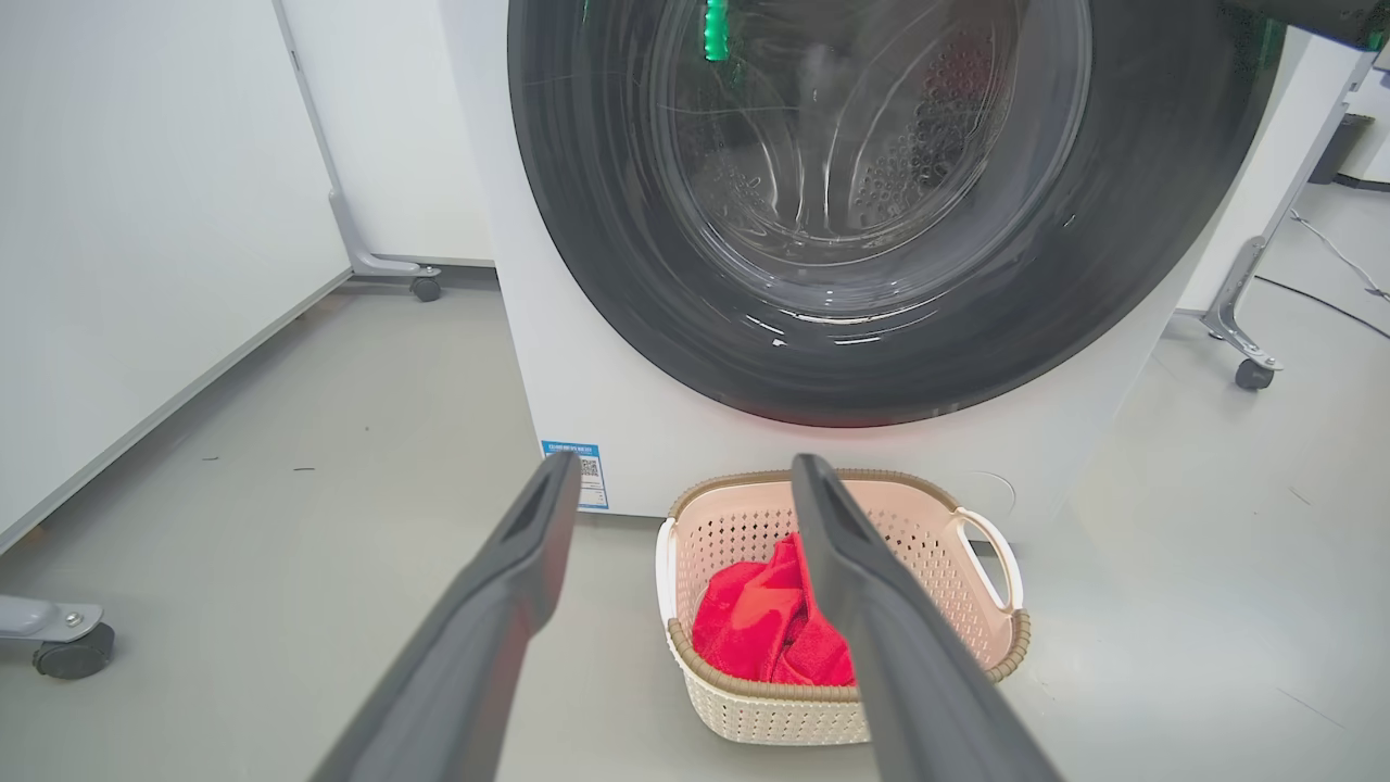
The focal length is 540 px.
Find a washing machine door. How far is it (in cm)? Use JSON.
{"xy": [1141, 251], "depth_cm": 34.0}
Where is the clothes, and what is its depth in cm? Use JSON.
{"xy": [754, 620], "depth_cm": 43.9}
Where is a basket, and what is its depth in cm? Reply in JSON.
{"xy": [1005, 641], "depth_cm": 39.0}
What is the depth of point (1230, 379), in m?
0.902
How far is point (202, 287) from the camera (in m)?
0.719
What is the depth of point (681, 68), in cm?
37.5
